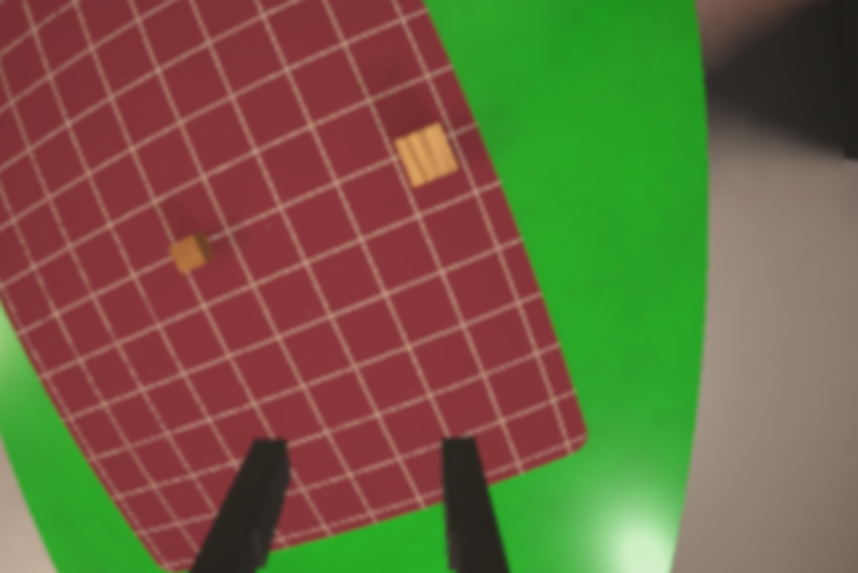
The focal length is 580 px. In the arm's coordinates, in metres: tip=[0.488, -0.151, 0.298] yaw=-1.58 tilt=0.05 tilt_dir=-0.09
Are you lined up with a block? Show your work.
Block: pixel (427, 155)
Going straight down, the gripper lands at: (391, 224)
Gap right in the image: about 0.025 m
Gap up in the image: about 0.047 m
Image right, in the arm's axes = (cos(yaw), sin(yaw)) = (cos(-1.58), sin(-1.58)) = (-0.009, -1.000)
Image up, in the arm's axes = (-sin(yaw), cos(yaw)) = (1.000, -0.009)
Move = gap right * image right + gap up * image up = 0.025 * (-0.009, -1.000) + 0.047 * (1.000, -0.009) = (0.047, -0.025) m
New position = tip + move = (0.488, -0.151) + (0.047, -0.025) = (0.535, -0.176) m
Length of the move = sqrt(0.047^2 + (-0.025)^2) = 0.053 m
Lined up (within 0.02 m)? 0.053 >= 0.02, so no
